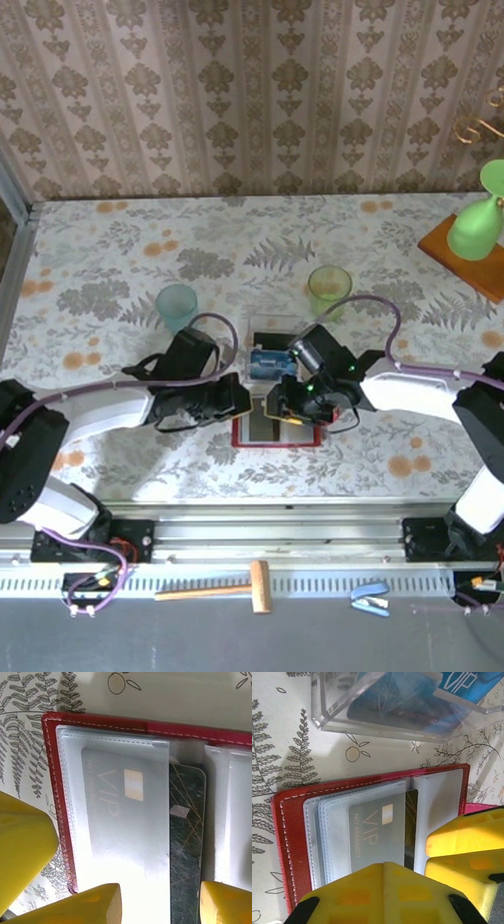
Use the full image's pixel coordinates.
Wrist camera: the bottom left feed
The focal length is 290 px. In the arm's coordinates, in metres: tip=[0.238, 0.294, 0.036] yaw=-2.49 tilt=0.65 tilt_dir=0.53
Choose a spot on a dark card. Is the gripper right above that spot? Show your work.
Dark card: pixel (187, 853)
Spot straight below the gripper: (189, 869)
Error right in the picture ≈ -0.002 m
Error up in the picture ≈ 0.006 m
Picture right, in the arm's axes = (cos(yaw), sin(yaw)) = (cos(-2.49), sin(-2.49)) = (-0.795, -0.606)
Picture up, in the arm's axes = (-sin(yaw), cos(yaw)) = (0.606, -0.795)
Move = error right × picture right + error up × picture up = -0.002 × (-0.795, -0.606) + 0.006 × (0.606, -0.795) = (0.005, -0.004) m
New position = tip + move = (0.238, 0.294) + (0.005, -0.004) = (0.243, 0.290) m
Distance to move = √(0.005² + (-0.004)²) = 0.006 m
Lined up (within 0.02 m)? 0.006 < 0.02, so yes
